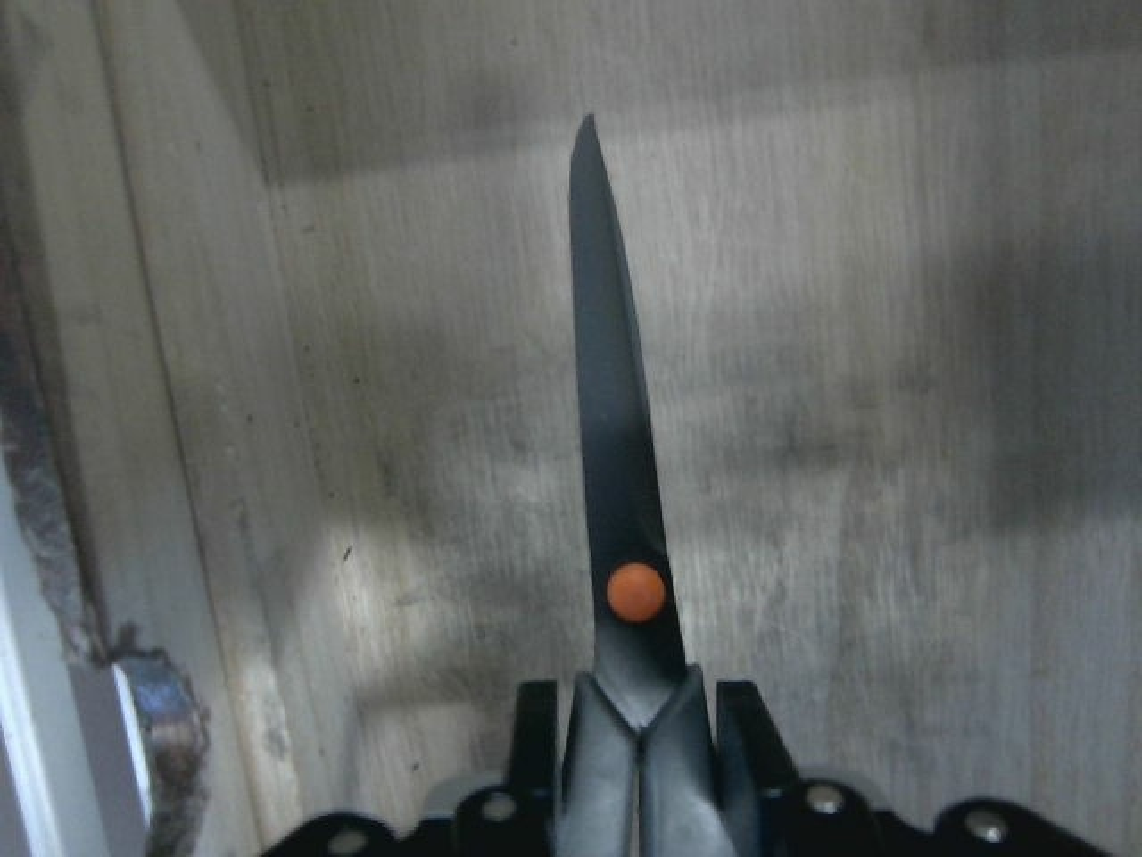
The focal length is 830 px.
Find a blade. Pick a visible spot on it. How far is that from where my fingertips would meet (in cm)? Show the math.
Where the fingertips would meet: at (636, 730), depth ≈ 16.0 cm
Blade: at (639, 661), depth ≈ 14.1 cm
Ahead = object depth - fingertip depth = 14.1 - 16.0 = -1.9 cm
Right of the fingertips ≈ -0.1 cm
Down from the fingertips ≈ -1.9 cm
Distance = sqrt(ahead^2 + right^2 + down^2) = sqrt((-1.9)^2 + (-0.1)^2 + (-1.9)^2) = 2.7 cm
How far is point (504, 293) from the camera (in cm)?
17.8
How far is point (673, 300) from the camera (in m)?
0.177
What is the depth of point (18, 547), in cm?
12.1
